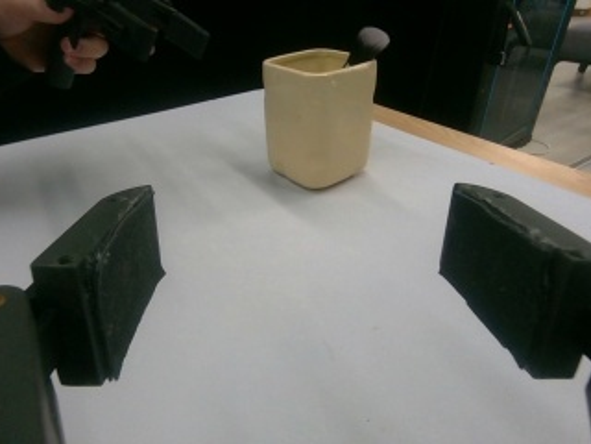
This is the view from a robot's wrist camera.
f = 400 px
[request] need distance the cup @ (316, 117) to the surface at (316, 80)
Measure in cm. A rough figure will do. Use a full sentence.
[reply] The estimated distance from the surface at (316, 80) to the cup @ (316, 117) is 3 centimetres.
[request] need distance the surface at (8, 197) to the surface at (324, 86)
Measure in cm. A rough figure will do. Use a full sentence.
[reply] The estimated distance from the surface at (324, 86) to the surface at (8, 197) is 33 centimetres.
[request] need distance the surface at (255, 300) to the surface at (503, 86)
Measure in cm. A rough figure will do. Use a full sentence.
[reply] The estimated distance from the surface at (503, 86) to the surface at (255, 300) is 179 centimetres.
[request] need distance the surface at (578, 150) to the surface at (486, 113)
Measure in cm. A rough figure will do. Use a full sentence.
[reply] The estimated distance from the surface at (486, 113) to the surface at (578, 150) is 84 centimetres.
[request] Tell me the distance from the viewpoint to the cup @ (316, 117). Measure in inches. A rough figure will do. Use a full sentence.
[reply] The cup @ (316, 117) appears at a camera distance of 13 inches.
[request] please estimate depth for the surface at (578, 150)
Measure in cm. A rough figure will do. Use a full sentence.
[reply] From the lens, the surface at (578, 150) is about 217 centimetres away.
